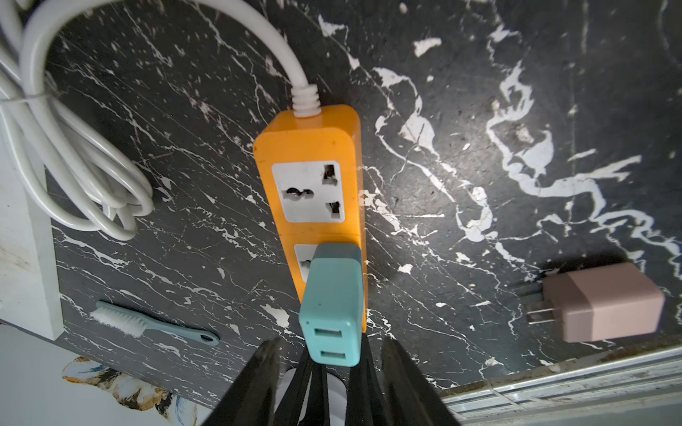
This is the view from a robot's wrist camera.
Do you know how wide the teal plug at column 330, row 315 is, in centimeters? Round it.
About 3 cm.
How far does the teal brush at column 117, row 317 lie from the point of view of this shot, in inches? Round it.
About 12 in.
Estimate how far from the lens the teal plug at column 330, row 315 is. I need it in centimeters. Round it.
About 10 cm.
